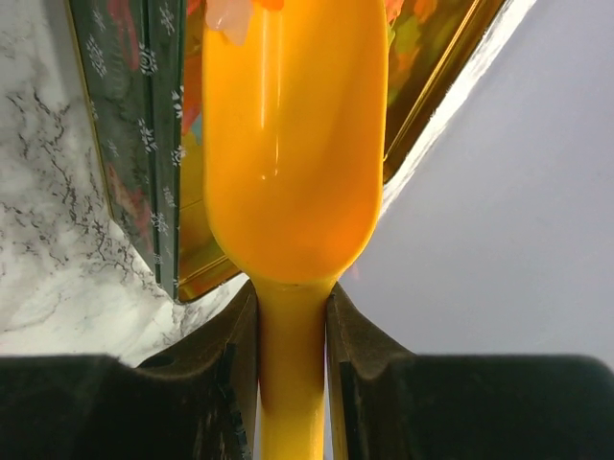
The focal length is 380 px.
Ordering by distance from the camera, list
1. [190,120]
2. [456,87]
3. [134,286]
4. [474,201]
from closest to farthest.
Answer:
[190,120], [134,286], [456,87], [474,201]

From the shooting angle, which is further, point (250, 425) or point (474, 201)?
point (474, 201)

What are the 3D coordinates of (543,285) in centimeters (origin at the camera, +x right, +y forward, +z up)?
(32.0, 51.1, -7.2)

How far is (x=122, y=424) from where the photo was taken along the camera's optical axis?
0.044 metres

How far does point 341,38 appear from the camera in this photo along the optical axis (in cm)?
12.2

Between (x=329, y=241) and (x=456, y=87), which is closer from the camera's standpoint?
(x=329, y=241)

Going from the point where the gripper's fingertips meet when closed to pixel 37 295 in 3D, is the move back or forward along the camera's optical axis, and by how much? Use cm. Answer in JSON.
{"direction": "forward", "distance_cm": 2.9}

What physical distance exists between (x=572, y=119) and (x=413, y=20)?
1.035 feet

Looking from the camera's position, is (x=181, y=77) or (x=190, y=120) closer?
(x=181, y=77)

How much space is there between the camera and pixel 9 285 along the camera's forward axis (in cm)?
16.1

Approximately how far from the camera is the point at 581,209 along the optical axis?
0.445m

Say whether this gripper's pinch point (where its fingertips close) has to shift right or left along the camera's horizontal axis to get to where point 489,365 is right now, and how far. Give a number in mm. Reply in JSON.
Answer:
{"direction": "right", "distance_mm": 22}

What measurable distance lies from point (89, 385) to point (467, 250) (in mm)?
593

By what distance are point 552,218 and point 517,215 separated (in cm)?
4.1

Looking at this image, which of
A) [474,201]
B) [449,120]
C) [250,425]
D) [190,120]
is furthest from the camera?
[474,201]

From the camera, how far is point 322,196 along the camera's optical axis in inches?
5.14

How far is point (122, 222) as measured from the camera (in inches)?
6.39

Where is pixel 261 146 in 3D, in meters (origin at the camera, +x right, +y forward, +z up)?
(-0.017, 0.130, 0.030)

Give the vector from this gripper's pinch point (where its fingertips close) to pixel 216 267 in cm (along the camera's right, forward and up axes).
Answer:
(-3.9, 3.1, 0.3)

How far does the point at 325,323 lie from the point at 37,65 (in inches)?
4.57

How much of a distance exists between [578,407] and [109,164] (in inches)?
5.80

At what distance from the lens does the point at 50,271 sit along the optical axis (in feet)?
0.566

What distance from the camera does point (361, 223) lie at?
0.124 meters

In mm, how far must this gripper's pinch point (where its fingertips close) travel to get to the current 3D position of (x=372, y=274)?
596

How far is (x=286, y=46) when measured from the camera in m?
0.125

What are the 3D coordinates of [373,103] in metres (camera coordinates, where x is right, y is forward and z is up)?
(0.021, 0.122, 0.042)

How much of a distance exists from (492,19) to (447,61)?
2.8cm
